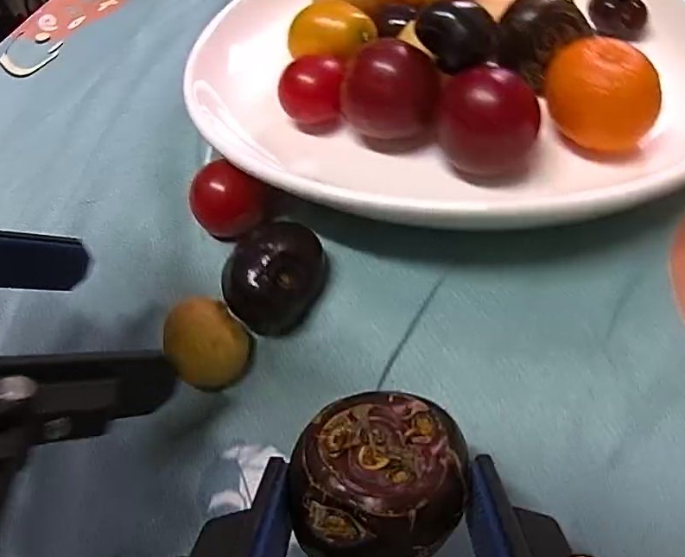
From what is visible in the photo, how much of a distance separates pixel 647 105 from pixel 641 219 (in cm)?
4.3

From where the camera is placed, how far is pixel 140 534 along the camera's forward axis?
143 millimetres

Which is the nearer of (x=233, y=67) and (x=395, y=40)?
(x=395, y=40)

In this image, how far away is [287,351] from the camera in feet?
0.560

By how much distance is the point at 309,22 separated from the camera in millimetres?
220

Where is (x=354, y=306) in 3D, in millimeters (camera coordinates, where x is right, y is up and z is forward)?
(4, -9, 173)

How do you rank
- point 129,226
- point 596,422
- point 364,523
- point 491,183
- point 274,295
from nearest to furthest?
point 364,523 < point 596,422 < point 274,295 < point 491,183 < point 129,226

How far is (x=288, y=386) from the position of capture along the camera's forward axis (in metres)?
0.164

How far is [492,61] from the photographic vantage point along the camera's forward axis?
0.179 meters

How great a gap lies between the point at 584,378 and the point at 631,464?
0.030 meters

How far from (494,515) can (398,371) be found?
7.3cm

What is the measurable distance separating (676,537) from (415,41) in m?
0.201

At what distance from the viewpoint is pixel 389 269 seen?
0.587 ft

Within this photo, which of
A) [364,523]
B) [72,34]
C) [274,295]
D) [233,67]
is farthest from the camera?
[72,34]

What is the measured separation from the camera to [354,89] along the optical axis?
0.621ft

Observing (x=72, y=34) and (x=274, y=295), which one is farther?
(x=72, y=34)

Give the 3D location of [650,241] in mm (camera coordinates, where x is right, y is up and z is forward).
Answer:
(109, 16, 167)

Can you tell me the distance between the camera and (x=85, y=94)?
0.994ft

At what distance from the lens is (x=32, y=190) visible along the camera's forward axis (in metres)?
0.256

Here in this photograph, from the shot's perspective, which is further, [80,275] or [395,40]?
[395,40]

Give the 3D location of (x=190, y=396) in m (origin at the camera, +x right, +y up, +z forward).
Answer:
(-0.051, -0.038, 0.168)

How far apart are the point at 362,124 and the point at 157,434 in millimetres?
132

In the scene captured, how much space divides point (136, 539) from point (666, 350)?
0.178m
